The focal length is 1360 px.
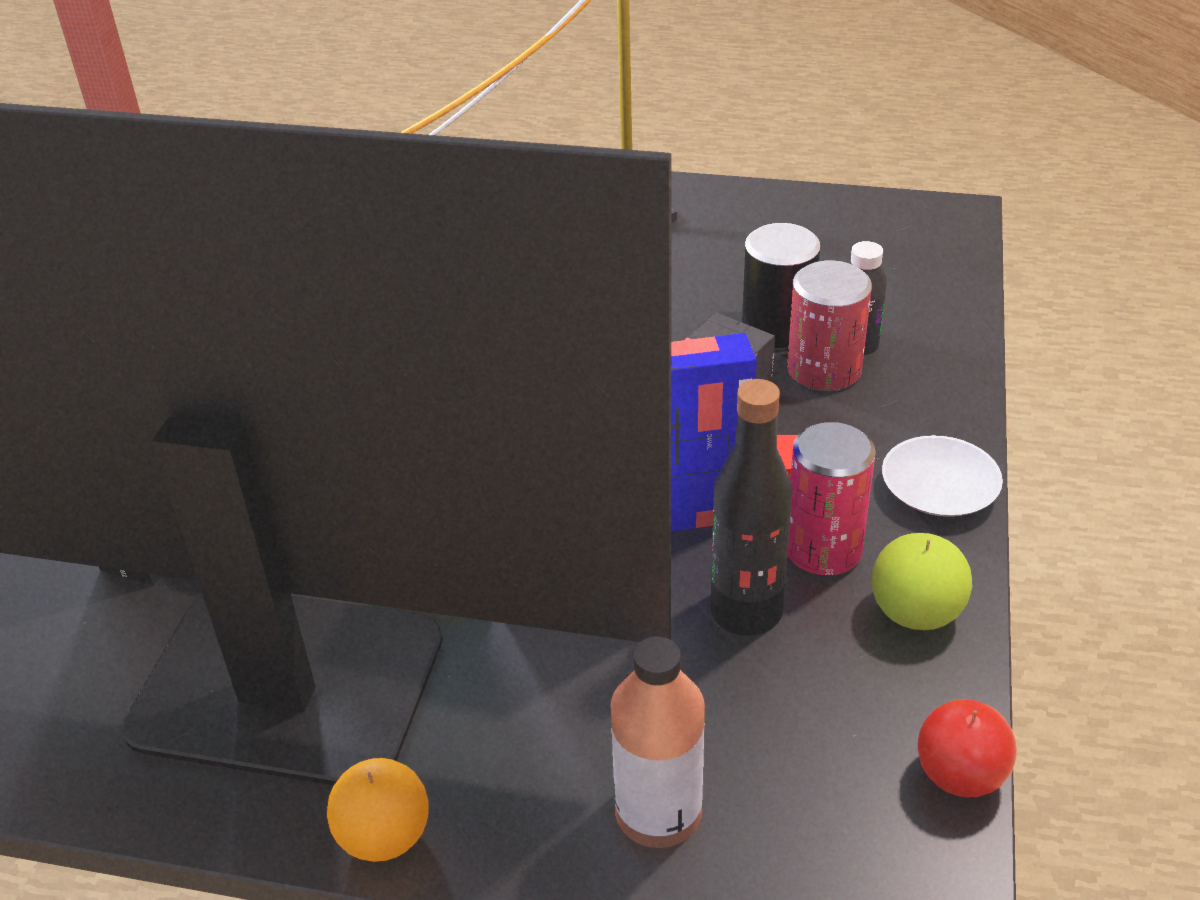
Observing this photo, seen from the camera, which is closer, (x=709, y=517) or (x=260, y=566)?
(x=260, y=566)

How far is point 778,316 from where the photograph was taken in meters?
1.37

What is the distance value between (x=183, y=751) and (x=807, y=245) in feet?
2.44

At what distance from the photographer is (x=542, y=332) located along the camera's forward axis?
794 millimetres

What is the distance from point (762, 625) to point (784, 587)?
0.117ft

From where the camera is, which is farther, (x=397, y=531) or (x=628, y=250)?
(x=397, y=531)

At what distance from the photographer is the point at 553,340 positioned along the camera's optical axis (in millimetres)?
797

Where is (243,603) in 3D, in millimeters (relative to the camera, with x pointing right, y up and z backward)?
(-257, -111, -981)

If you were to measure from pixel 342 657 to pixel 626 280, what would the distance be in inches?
18.95

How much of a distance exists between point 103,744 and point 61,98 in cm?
318.9

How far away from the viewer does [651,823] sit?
0.95m

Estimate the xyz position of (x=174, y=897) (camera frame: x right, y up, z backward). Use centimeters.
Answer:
(-59.7, -62.8, -191.2)

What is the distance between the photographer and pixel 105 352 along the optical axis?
0.88 meters

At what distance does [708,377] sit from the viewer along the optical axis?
1.10 m

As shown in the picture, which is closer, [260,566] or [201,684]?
[260,566]

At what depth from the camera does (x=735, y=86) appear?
3.71m

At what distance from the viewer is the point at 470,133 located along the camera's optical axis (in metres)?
3.56

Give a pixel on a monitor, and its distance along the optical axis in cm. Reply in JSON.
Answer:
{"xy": [333, 404], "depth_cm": 86.8}
